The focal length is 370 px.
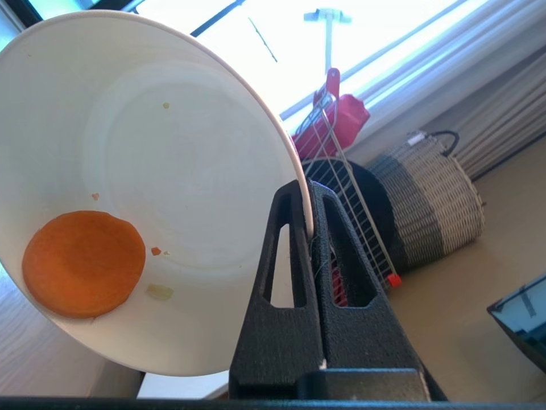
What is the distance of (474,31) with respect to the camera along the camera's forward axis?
1304 millimetres

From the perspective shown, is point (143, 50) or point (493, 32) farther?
point (493, 32)

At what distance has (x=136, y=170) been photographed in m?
0.171

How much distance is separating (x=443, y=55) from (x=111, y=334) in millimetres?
1470

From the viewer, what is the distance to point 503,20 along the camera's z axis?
1.276 meters

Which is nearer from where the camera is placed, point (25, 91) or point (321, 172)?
point (25, 91)

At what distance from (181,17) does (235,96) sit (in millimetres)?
1934

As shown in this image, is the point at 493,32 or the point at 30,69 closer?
the point at 30,69

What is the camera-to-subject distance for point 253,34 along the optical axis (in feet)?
6.100

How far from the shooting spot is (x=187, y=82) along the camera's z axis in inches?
5.55

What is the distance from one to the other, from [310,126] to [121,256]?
98.7 centimetres

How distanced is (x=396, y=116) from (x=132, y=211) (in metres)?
1.315

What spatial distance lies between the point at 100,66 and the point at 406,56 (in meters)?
1.424

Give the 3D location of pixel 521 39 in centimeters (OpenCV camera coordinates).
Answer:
(88.1, -58.7, 128.7)

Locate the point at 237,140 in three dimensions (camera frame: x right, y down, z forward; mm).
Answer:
(-14, -26, 149)

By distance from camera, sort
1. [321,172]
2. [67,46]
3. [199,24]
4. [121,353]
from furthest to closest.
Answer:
[199,24] → [321,172] → [121,353] → [67,46]

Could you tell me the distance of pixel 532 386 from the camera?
0.788 metres

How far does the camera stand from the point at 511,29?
49.90 inches

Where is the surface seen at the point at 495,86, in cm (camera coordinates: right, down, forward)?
(82.6, -44.1, 135.1)

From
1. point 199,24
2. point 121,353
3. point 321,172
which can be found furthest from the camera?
point 199,24

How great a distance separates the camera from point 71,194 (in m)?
0.168

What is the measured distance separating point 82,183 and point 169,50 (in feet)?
0.257

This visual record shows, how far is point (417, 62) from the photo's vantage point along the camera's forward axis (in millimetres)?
1356
